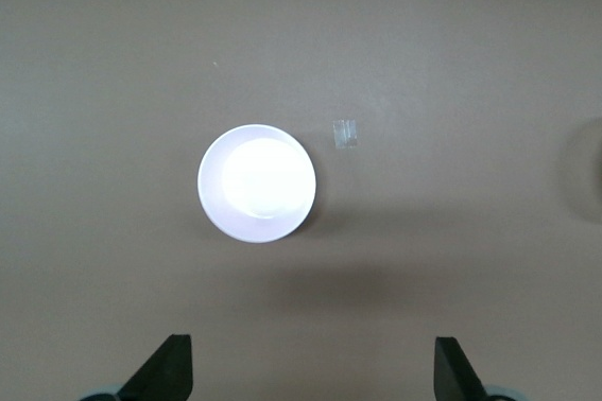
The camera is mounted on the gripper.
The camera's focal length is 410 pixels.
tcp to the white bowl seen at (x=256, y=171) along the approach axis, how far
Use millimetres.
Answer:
It's 292 mm.
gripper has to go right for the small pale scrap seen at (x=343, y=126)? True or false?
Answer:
true
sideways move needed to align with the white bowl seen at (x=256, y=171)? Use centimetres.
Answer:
Roughly 8.3 cm to the left for the white bowl seen at (x=256, y=171).
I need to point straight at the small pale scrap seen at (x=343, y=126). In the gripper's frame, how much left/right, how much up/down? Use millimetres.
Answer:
The alignment correction needed for the small pale scrap seen at (x=343, y=126) in the gripper's own frame is 12 mm to the right and 105 mm up.
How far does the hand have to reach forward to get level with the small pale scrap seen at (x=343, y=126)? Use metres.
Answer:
0.292 m forward.
